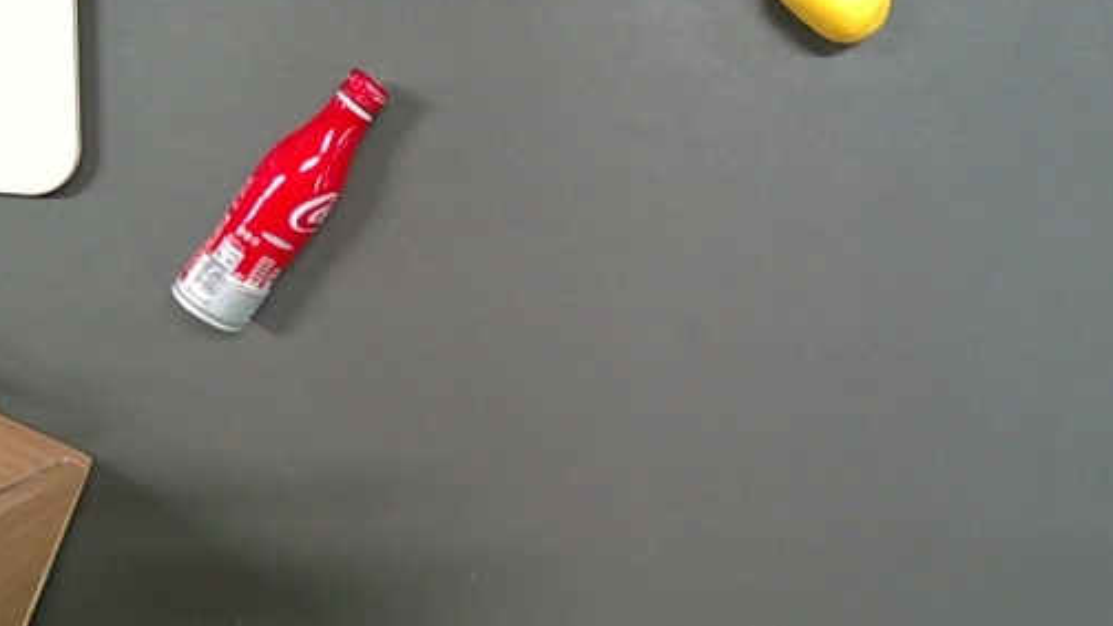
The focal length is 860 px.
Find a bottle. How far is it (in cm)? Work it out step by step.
Pixel: (286, 200)
Endpoints: (201, 317), (373, 79)
Size in pixels = √((373 − 201)² + (317 − 79)²) = 294 px
Actual size ≈ 18.6 cm
Distance from the camera = focal length × actual size ÷ size in pixels = 860 × 18.6 ÷ 294 = 54.4 cm
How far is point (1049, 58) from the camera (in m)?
0.56
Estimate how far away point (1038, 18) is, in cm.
55.1
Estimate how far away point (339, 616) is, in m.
0.63
